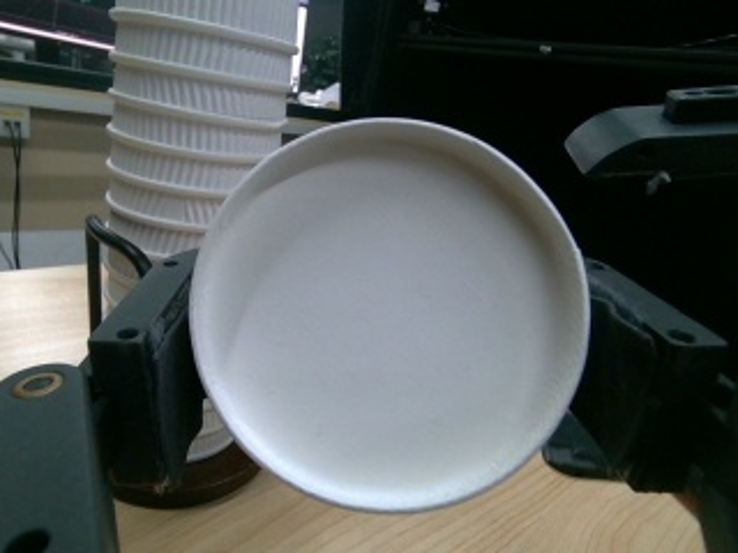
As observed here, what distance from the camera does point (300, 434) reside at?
8.0 cm

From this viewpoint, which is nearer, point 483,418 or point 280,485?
point 483,418

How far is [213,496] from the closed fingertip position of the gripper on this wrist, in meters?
0.18

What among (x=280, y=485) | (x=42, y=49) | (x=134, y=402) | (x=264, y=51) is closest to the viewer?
(x=134, y=402)

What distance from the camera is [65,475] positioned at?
0.05 metres

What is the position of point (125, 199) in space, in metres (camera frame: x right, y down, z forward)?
(-0.104, -0.033, 0.206)

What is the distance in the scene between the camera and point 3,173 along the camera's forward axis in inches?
49.07

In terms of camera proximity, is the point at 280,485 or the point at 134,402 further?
the point at 280,485

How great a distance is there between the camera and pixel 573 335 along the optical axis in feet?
0.27

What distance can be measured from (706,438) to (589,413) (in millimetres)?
18

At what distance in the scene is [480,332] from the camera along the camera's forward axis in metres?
0.09

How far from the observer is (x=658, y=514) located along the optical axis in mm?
311

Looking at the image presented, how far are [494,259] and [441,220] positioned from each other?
0.01m

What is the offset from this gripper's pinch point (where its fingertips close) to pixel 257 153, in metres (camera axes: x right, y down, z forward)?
(-0.047, -0.060, 0.095)

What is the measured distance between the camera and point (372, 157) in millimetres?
83

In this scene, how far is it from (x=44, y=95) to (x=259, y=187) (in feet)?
4.97

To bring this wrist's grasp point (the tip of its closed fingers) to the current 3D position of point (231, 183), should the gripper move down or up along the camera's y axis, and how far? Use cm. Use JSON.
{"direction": "up", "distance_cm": 4.7}

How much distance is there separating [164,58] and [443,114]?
4.484 feet

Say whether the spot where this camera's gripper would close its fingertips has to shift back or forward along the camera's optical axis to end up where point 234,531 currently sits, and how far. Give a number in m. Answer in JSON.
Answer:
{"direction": "forward", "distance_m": 0.118}

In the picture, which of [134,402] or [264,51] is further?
[264,51]

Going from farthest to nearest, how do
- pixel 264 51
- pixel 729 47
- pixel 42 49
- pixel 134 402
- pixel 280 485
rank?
pixel 42 49 > pixel 729 47 > pixel 280 485 > pixel 264 51 > pixel 134 402

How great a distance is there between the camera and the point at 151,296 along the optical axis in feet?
0.26

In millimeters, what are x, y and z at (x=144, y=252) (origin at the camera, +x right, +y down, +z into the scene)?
(-96, -10, 206)

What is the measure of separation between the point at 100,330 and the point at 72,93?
5.056 feet

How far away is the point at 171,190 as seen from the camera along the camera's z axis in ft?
0.65

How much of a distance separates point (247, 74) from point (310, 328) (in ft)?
0.47

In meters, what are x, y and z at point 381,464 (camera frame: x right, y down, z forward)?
(0.002, 0.030, 0.080)
